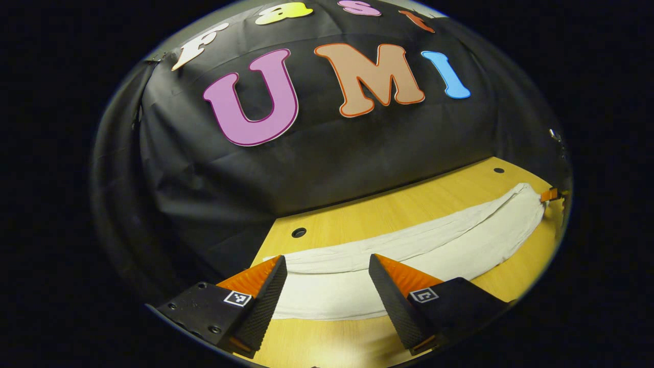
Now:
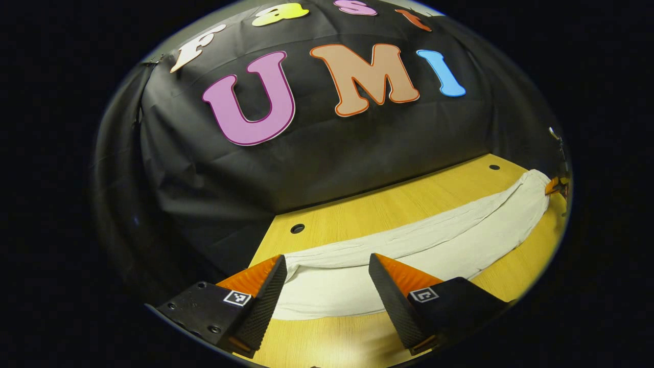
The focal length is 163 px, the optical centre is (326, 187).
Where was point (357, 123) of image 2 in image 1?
[362, 125]
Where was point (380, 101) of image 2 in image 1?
[385, 102]
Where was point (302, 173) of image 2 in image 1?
[305, 175]
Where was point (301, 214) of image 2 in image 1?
[302, 217]
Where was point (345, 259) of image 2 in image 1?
[346, 261]
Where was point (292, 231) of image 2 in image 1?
[293, 235]
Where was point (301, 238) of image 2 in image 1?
[303, 242]
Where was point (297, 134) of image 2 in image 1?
[300, 135]
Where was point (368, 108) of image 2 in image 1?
[373, 109]
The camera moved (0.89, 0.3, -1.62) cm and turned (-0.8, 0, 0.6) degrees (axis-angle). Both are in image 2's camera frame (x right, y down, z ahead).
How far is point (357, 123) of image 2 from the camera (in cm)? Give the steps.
In image 1: (362, 125)
Lens distortion: too large to triangulate
Depth ≈ 45.5 cm
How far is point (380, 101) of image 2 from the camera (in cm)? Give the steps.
In image 1: (385, 102)
Lens distortion: too large to triangulate
Depth ≈ 41.9 cm
